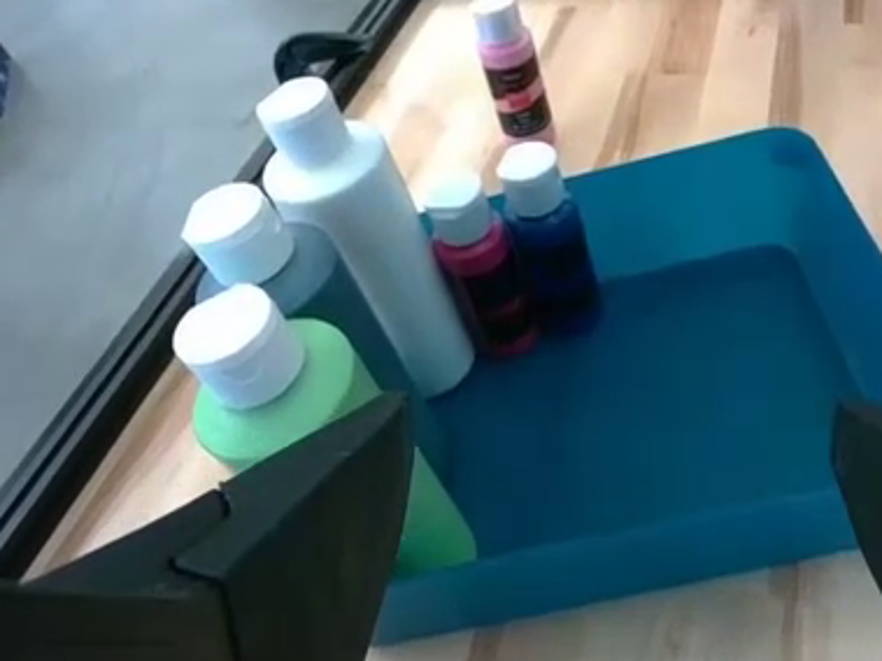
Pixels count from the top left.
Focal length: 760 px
Input: Is it false that the green bottle @ 278,368 is closer to the camera than the small red bottle @ 468,233?
Output: No.
Input: For someone opposite the camera, to bring the small red bottle @ 468,233 closer to the white cap @ 236,345, should I say move it to your left or right?
Output: Right.
Input: If sunlight bounced off a mirror at the small red bottle @ 468,233 and landed on the white cap @ 236,345, which way in the frame would the reflected light travel, right or left?
Output: Left.
Input: Would it be incorrect to say the white cap @ 236,345 sits farther from the lens than the pink paint bottle @ 506,40?
Output: Yes.
Input: Would tapping the tray @ 638,482 from the right move it closer to the middle of the image?
Output: Yes.
Input: With pixel x increasing to the right, is the green bottle @ 278,368's x-coordinate minus the image centre's x positive or negative?
Output: Negative.
